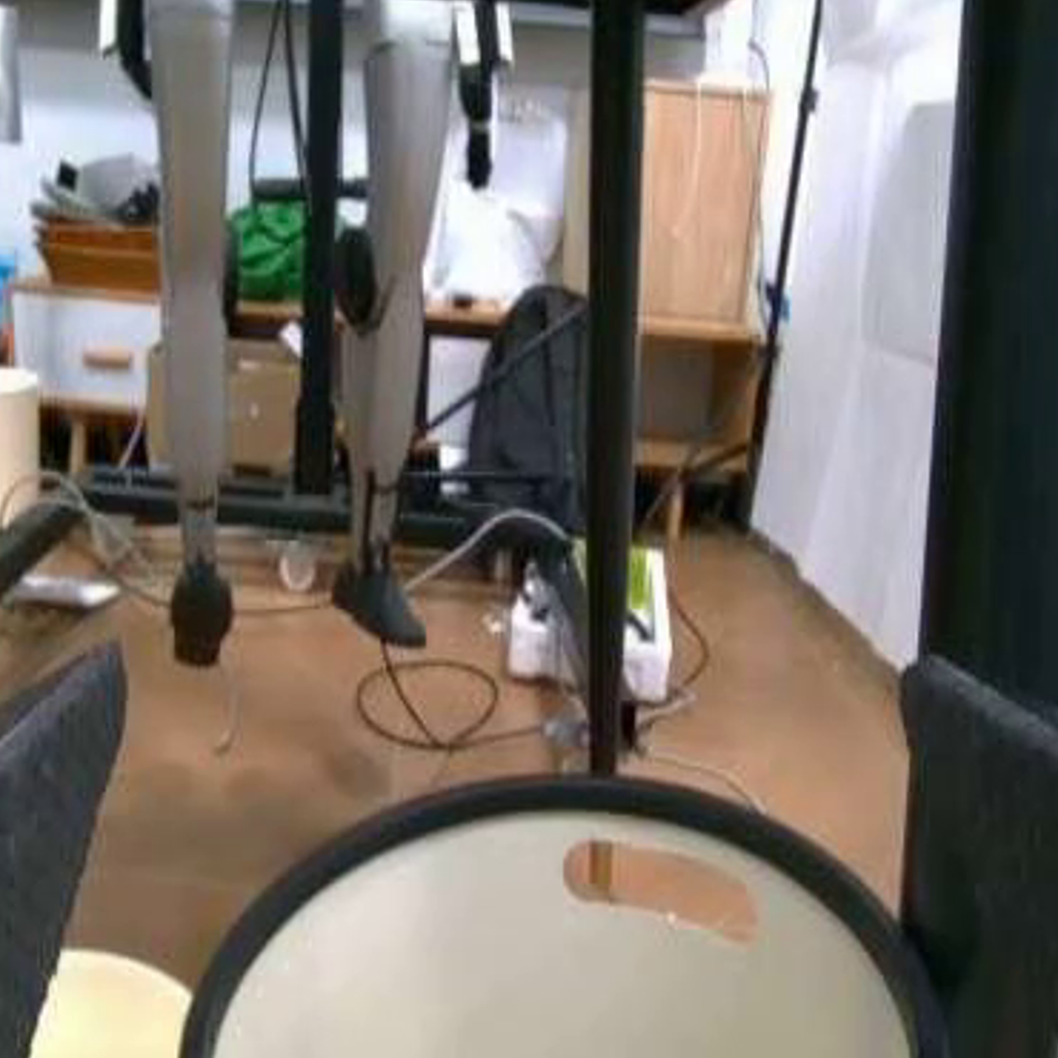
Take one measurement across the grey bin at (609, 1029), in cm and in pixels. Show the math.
Physical size ≈ 22.5 cm
Endpoints: (183, 1032), (935, 1027)
Apparent size = √((935 − 183)² + (1032 − 1027)²) = 752 px
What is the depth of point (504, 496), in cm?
202.7
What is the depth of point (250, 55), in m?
2.331
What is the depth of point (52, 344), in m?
2.279
